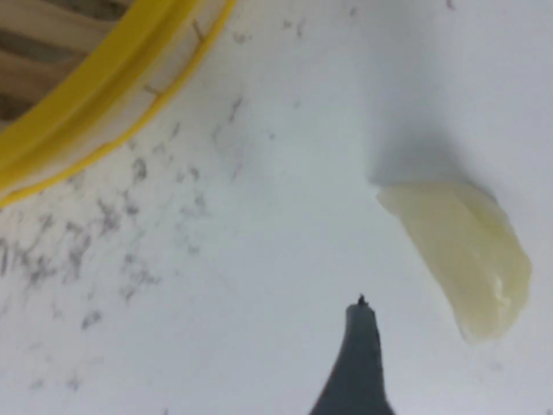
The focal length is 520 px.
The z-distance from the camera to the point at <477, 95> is 16.9cm.
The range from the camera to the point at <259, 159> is 16.5cm.
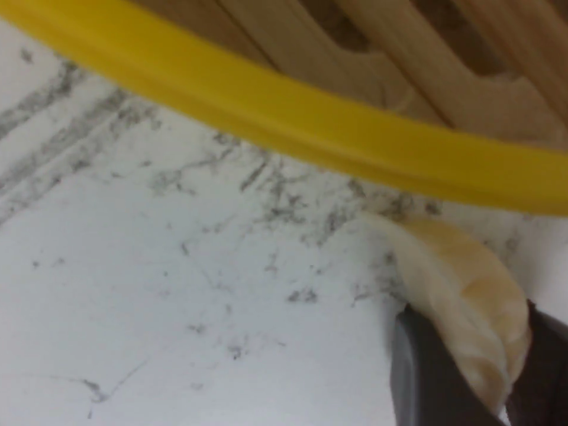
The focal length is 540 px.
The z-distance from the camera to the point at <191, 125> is 11.3cm.
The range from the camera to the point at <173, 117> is 11.2cm.
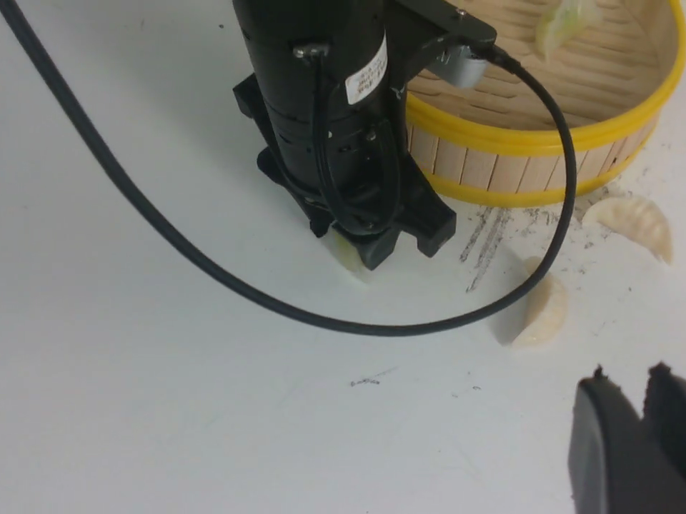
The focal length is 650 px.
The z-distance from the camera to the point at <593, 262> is 40.8cm.
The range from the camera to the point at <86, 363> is 38.5cm.
